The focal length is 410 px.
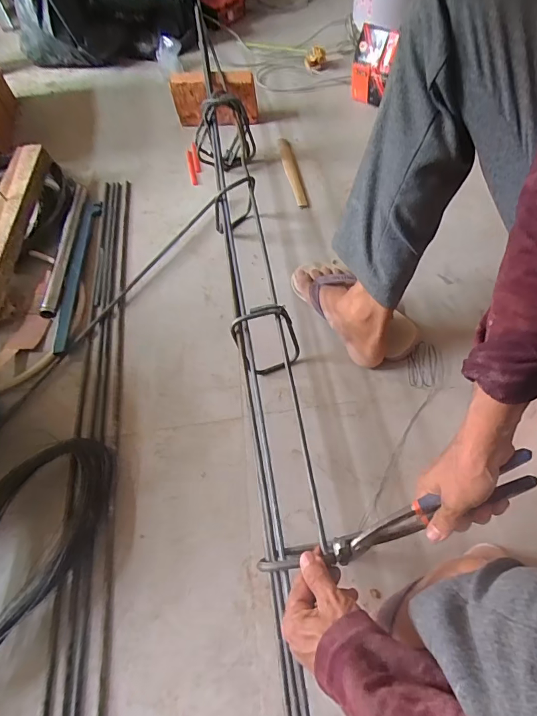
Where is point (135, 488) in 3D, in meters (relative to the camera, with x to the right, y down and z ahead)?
(-0.187, 0.191, 0.619)

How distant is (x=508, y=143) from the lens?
1.224 feet

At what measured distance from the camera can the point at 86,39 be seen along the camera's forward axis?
1.083m

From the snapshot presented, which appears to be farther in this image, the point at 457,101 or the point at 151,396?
the point at 151,396

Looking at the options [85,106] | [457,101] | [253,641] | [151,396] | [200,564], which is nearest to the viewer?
[457,101]

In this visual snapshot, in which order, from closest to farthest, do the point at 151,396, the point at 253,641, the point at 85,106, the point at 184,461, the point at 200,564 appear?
the point at 253,641
the point at 200,564
the point at 184,461
the point at 151,396
the point at 85,106

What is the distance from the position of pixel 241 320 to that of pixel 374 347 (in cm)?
20.4

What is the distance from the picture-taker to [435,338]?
65.3 cm

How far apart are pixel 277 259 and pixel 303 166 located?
0.281 metres

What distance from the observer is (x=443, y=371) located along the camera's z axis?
633 millimetres

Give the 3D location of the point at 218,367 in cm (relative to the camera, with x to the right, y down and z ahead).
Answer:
(-7.6, 1.8, 69.8)

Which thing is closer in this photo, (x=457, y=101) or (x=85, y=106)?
(x=457, y=101)

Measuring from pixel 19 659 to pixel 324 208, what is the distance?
2.777 feet

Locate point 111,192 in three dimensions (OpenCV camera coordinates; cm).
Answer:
(-32.5, -35.4, 93.0)

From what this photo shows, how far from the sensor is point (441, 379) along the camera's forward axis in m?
0.630

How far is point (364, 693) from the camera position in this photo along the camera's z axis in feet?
0.957

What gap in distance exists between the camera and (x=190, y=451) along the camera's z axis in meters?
0.634

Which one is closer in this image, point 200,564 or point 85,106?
point 200,564

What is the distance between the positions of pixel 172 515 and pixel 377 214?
49.8 centimetres

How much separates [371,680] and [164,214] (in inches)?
33.24

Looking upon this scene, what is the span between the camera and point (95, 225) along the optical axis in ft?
2.930

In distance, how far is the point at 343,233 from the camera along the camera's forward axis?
586mm

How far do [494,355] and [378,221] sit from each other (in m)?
0.259
